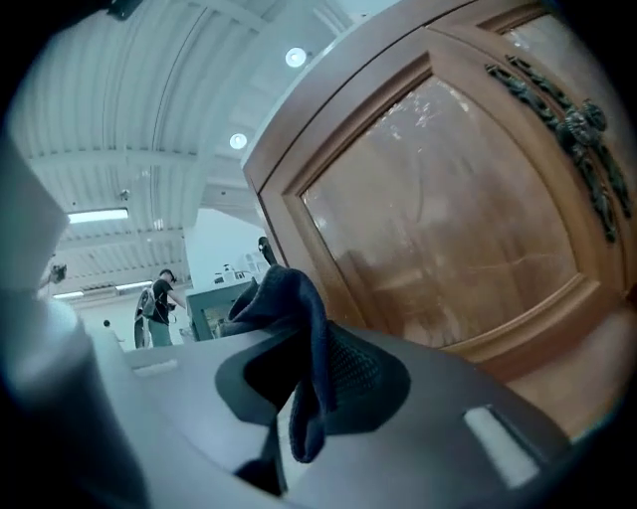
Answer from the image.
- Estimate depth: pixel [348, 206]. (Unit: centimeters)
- 13.2 cm
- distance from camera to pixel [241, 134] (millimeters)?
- 3599 mm
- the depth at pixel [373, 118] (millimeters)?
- 100 mm
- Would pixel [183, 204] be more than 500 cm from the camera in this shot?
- No
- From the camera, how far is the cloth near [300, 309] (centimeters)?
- 9.9 cm
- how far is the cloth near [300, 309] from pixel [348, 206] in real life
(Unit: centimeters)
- 9.6 cm
